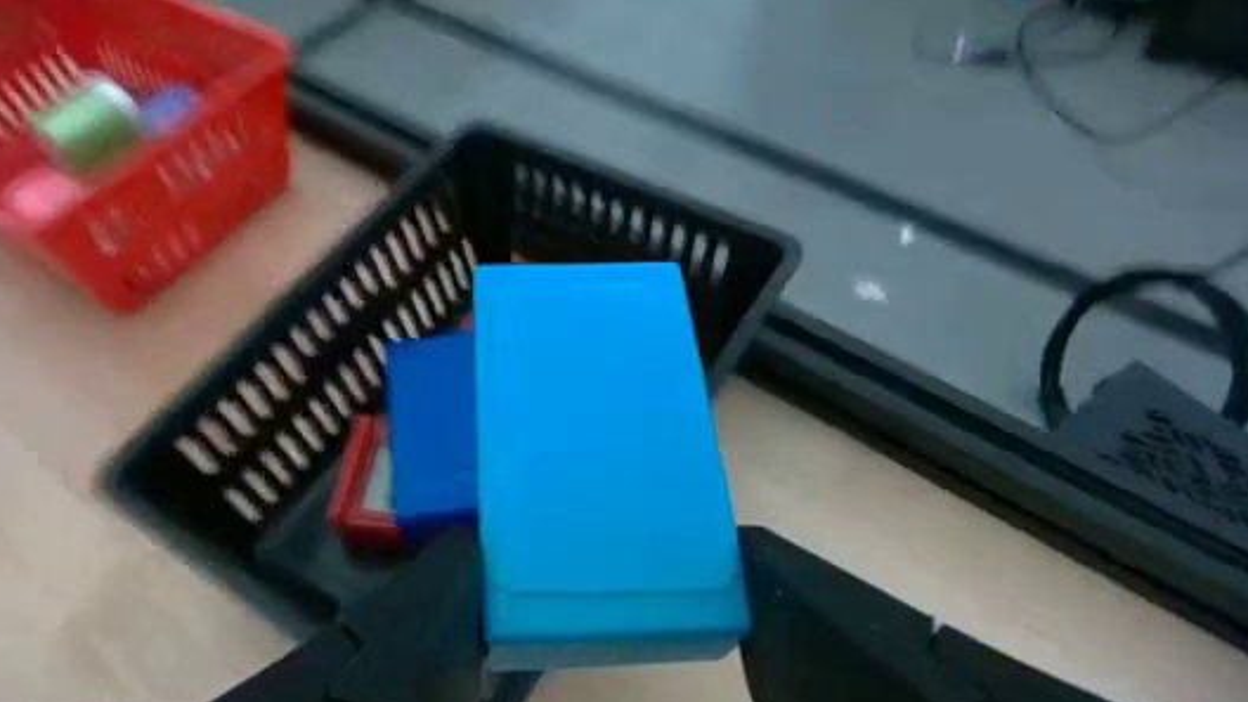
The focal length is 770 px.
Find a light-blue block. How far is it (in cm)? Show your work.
Position in the image: (606, 514)
Edges: (477, 469), (720, 457)
Apparent size = √((720 − 477)² + (469 − 457)²) = 243 px
Actual size ≈ 3.4 cm
Distance = focal length × actual size ÷ apparent size = 770 × 3.4 ÷ 243 = 10.8 cm
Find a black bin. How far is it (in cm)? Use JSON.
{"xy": [223, 471], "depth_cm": 20.1}
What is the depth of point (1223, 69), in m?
1.418
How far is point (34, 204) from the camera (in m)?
0.266
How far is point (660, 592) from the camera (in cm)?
9.5
